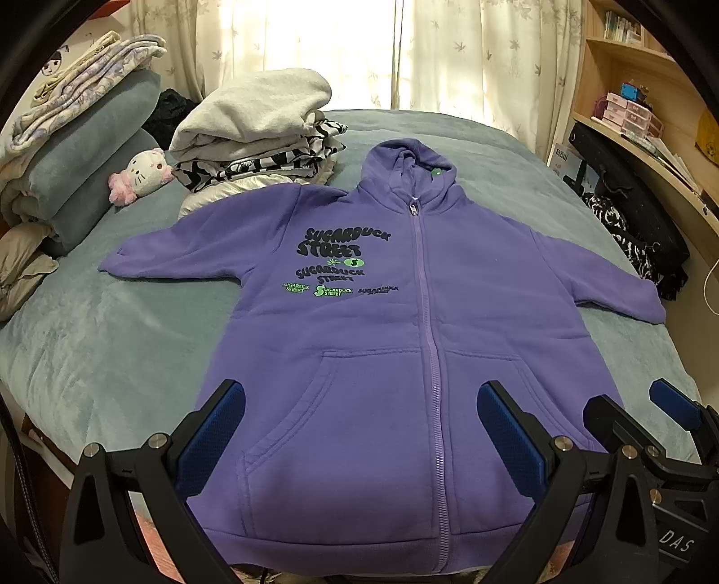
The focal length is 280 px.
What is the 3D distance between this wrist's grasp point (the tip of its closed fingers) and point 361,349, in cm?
15.6

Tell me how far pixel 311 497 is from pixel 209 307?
26.8 cm

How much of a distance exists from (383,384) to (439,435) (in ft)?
0.236

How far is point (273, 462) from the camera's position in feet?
0.637

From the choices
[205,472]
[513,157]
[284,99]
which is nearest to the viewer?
[205,472]

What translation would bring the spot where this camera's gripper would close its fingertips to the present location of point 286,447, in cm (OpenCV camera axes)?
(-6.0, 8.4, 7.5)

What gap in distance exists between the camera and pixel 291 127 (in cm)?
36.0

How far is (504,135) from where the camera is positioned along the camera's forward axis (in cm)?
91.8

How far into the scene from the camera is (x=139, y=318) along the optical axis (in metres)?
0.315

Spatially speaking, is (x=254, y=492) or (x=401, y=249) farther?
(x=401, y=249)

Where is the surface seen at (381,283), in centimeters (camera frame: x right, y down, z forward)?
(3.0, -2.8, 35.5)

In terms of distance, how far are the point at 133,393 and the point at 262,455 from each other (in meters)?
0.194

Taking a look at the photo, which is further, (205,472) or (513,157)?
(513,157)

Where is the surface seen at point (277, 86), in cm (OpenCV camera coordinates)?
(-15.8, -42.9, 40.0)

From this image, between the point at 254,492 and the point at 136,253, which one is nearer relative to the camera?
the point at 254,492

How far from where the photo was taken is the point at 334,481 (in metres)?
0.185

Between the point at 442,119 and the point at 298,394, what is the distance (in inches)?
48.10

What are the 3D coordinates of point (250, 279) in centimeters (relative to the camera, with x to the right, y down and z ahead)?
(-14.1, -3.4, 34.2)

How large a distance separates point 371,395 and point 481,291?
0.704 feet

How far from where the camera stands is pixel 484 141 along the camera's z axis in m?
0.824

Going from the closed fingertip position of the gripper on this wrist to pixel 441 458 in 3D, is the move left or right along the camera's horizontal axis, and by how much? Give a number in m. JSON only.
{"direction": "right", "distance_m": 0.069}

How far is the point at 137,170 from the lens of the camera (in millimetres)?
541

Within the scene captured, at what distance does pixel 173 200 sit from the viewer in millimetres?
551

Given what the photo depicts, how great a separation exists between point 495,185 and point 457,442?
0.627 m

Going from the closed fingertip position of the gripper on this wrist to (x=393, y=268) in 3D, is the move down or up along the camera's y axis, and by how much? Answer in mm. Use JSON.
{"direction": "up", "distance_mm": 84}

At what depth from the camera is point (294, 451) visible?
7.98 inches

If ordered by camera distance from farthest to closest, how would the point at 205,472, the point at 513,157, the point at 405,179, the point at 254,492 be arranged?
the point at 513,157
the point at 405,179
the point at 254,492
the point at 205,472
